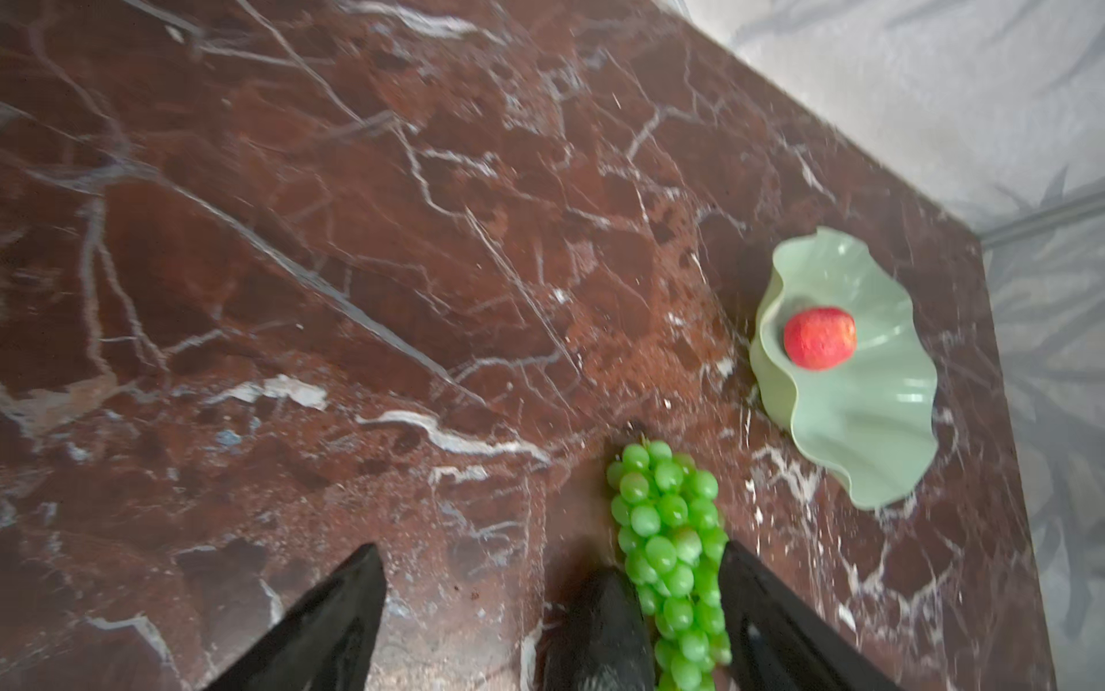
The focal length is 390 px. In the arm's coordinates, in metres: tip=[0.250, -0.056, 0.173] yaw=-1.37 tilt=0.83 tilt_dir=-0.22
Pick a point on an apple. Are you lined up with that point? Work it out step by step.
Apple: pixel (819, 332)
Where the gripper would land, going straight down: (436, 503)
Error right in the picture ≈ 0.329 m
Error up in the picture ≈ 0.130 m
Picture right, in the arm's axes = (cos(yaw), sin(yaw)) = (cos(-1.37), sin(-1.37)) = (0.199, -0.980)
Picture up, in the arm's axes = (-sin(yaw), cos(yaw)) = (0.980, 0.199)
Move = error right · picture right + error up · picture up = 0.329 · (0.199, -0.980) + 0.130 · (0.980, 0.199) = (0.193, -0.297) m
Goal = tip + move = (0.250, -0.056) + (0.193, -0.297) = (0.443, -0.353) m
Distance to move = √(0.193² + (-0.297)²) = 0.354 m
Lined up (within 0.02 m)? 0.354 ≥ 0.02, so no
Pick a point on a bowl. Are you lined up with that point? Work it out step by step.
Bowl: pixel (853, 411)
Where the gripper would land, going straight down: (436, 503)
Error right in the picture ≈ 0.404 m
Error up in the picture ≈ 0.068 m
Picture right, in the arm's axes = (cos(yaw), sin(yaw)) = (cos(-1.37), sin(-1.37)) = (0.199, -0.980)
Picture up, in the arm's axes = (-sin(yaw), cos(yaw)) = (0.980, 0.199)
Move = error right · picture right + error up · picture up = 0.404 · (0.199, -0.980) + 0.068 · (0.980, 0.199) = (0.147, -0.382) m
Goal = tip + move = (0.250, -0.056) + (0.147, -0.382) = (0.397, -0.438) m
Distance to move = √(0.147² + (-0.382)²) = 0.409 m
Lined up (within 0.02 m)? 0.409 ≥ 0.02, so no
